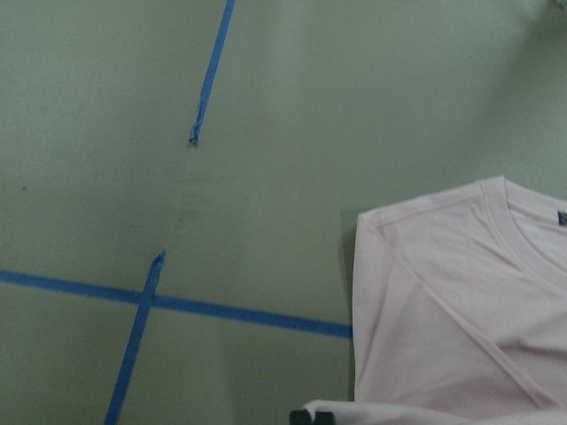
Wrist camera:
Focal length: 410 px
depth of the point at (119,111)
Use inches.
16.5 inches
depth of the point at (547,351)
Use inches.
12.5 inches
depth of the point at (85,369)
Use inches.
12.7 inches
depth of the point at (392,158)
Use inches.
15.3 inches
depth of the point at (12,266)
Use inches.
14.1 inches
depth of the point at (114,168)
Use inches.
15.5 inches
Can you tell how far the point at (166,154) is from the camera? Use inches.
15.7 inches
